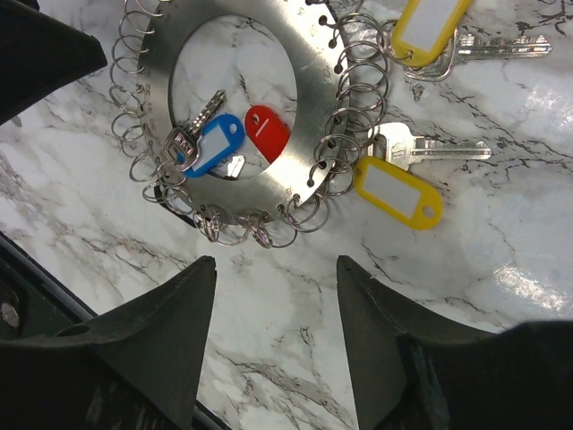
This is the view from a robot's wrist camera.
If you stretched a string from the silver key located at 406,150 straight to the blue tag located at 221,141, how long would it be? Tell me briefly.
Roughly 4.0 in in a straight line.
Estimate the true distance between the yellow tag located at 387,185 and the red tag located at 267,132. Tell me briefly.
About 2.7 in apart.
Can you estimate how long the yellow tag located at 387,185 is? Tell me briefly.
Best guess, 1.9 in.
Grasp planning: width of the red tag located at 267,132? Tell me briefly.
It measures about 1.1 in.
Check which of the silver key located at 406,150 and the red tag located at 267,132 is farther from the camera. Tell me briefly.
The red tag lies farther out.
